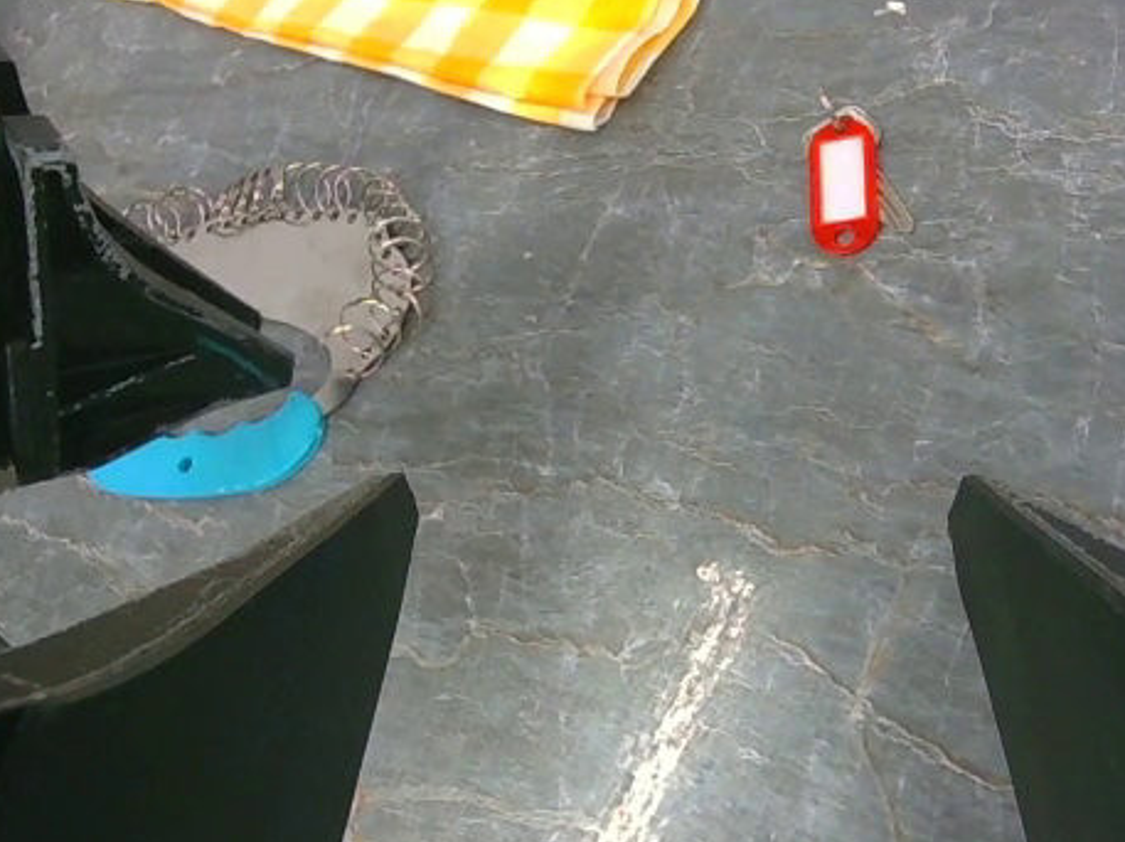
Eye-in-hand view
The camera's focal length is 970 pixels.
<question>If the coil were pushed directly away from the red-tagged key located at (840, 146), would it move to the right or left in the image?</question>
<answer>left</answer>
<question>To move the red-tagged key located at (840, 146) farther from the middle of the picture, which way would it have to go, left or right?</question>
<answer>right</answer>
